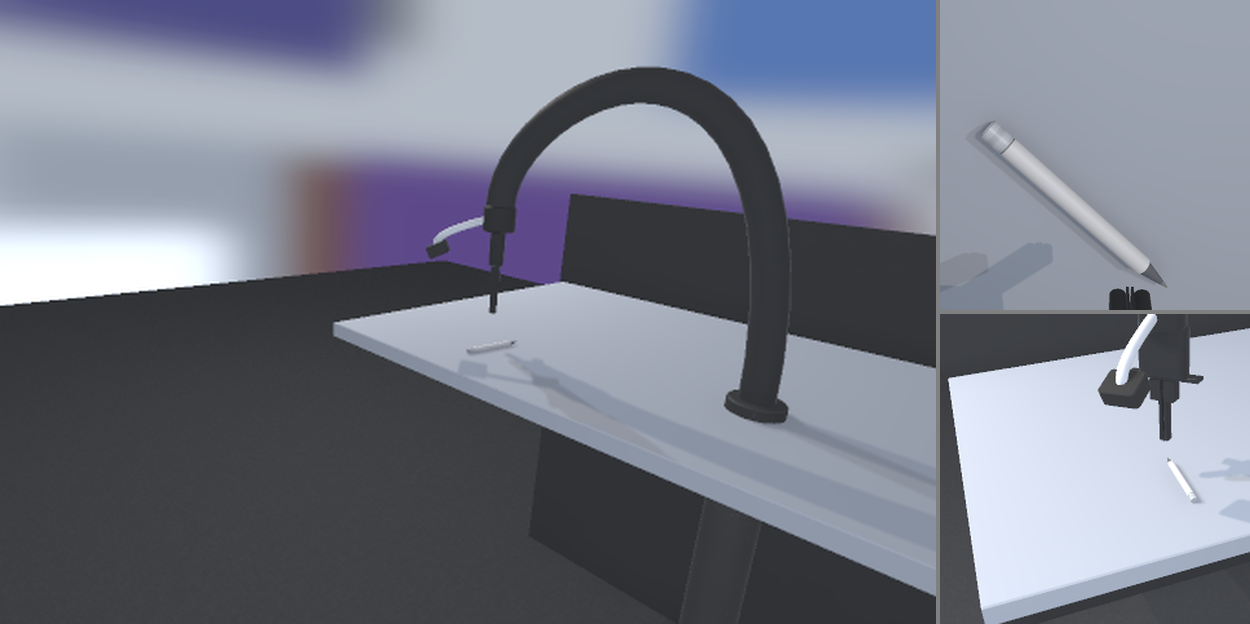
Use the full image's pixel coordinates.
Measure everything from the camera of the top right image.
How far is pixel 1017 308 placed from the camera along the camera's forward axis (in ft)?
0.772

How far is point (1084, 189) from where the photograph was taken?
0.647 feet

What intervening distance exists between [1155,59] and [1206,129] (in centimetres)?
4.0

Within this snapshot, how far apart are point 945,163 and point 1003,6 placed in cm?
8.1

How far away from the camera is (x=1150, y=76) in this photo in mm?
171

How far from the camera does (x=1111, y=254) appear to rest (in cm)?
21.5

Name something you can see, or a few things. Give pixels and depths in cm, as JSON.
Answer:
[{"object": "pen", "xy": [1067, 200], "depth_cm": 18.9}]

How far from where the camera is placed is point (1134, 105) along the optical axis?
0.177 metres

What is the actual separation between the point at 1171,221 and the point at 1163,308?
0.061 meters

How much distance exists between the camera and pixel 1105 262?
0.712ft

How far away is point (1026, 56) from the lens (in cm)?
16.9

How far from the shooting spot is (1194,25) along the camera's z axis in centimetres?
16.1

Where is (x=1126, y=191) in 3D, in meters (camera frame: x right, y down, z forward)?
(0.016, 0.018, 0.197)

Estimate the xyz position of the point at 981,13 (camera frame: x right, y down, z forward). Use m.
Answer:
(-0.046, -0.058, 0.162)
